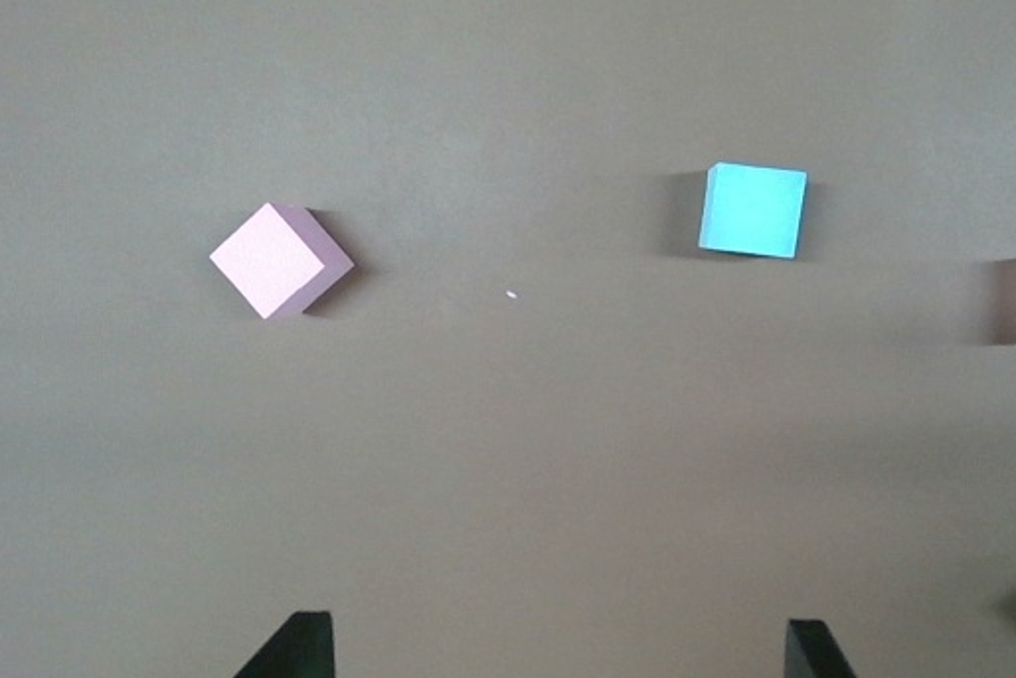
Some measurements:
- Tell me how wide the light blue block at 754,202 is. No need to be exact. Use a full sentence.
- A gripper closing on the light blue block at 754,202 needs an opening of about 64 mm.
- How wide do my fingers need to spread to hold the pinkish-red block at 279,259? No need to be exact. Use a full sentence.
- A grasp on the pinkish-red block at 279,259 requires a jaw opening of about 76 mm.
- In this picture, how far from the camera is the light blue block at 754,202? No need to be exact. Use a full sentence.
- The camera sees the light blue block at 754,202 at a depth of 527 mm.
- Along the viewing direction, how far away is the pinkish-red block at 279,259? No need to be exact. Use a full sentence.
- The pinkish-red block at 279,259 has a depth from the camera of 541 mm.
